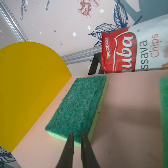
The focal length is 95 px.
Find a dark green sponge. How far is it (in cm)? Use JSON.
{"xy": [78, 107], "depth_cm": 14.1}
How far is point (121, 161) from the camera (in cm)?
8.9
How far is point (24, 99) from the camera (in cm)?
17.7
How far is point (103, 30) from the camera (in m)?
0.323
